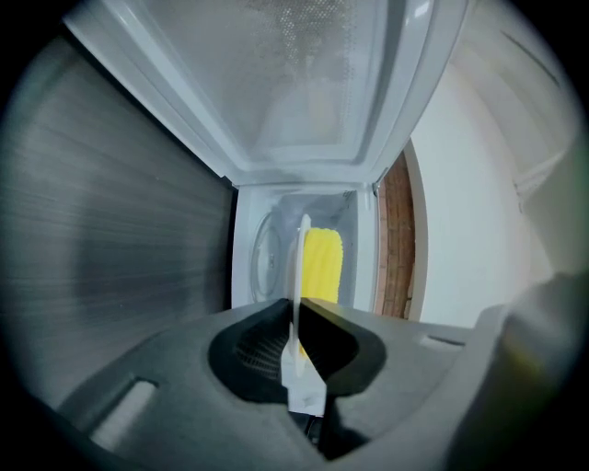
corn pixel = [322, 266]
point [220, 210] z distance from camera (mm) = 215
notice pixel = not found
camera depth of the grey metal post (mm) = no grey metal post in view
